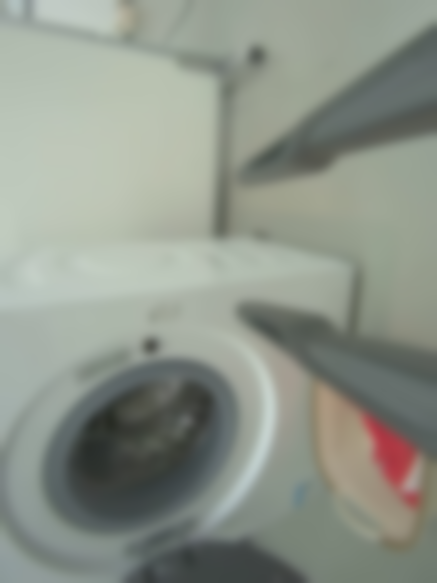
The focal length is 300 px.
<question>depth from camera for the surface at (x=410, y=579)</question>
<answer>0.640 meters</answer>
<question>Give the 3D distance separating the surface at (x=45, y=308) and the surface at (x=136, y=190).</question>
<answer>0.686 meters</answer>
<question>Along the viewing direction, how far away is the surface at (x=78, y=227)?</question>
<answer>0.967 meters</answer>
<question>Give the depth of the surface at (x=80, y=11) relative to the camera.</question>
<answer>2.625 meters</answer>
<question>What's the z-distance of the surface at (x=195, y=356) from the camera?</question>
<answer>0.538 meters</answer>
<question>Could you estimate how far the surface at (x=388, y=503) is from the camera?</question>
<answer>0.570 meters</answer>
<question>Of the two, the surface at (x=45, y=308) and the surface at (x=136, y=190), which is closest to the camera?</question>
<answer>The surface at (x=45, y=308)</answer>
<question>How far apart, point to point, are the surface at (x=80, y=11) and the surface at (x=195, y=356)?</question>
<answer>3.764 meters</answer>
